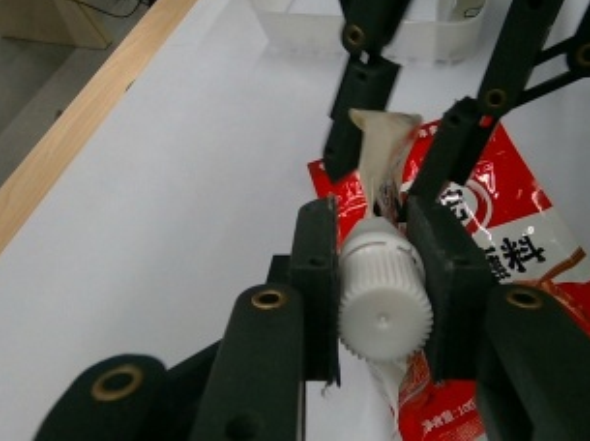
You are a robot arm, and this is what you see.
gripper opening for the white cap at <383, 300>	1.5 cm
the white cap at <383, 300> actual length	3.1 cm
